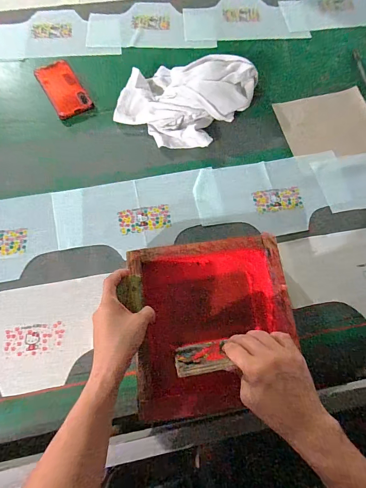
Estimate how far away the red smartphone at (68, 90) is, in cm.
69.1
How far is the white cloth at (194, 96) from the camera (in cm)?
66.9
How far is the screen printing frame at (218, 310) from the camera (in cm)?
49.6
